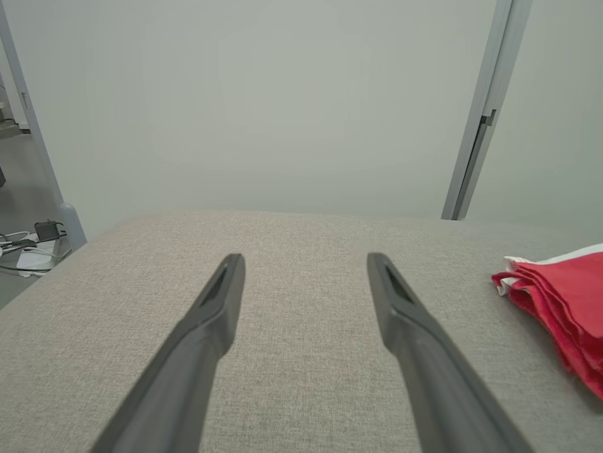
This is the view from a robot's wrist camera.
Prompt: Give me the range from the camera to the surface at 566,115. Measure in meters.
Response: 0.590

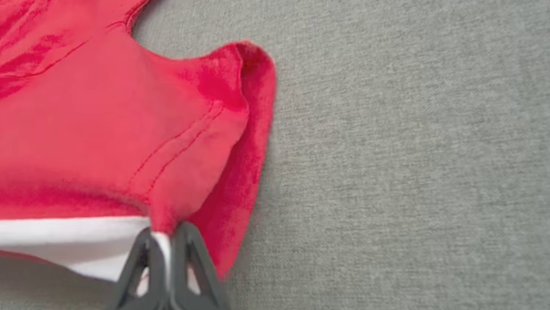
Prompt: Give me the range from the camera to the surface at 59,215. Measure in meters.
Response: 0.149

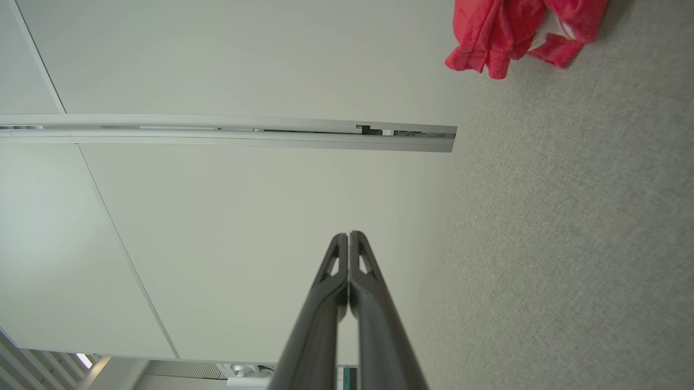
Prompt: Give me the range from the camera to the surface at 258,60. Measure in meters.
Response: 0.432

